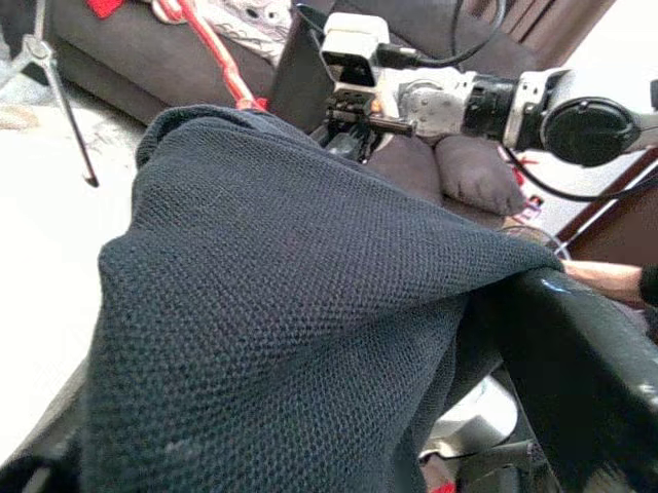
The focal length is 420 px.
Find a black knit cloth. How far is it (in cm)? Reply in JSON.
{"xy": [272, 353], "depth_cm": 5.5}
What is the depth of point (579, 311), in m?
0.067
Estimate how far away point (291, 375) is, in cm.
5.8
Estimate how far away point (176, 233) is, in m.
0.061
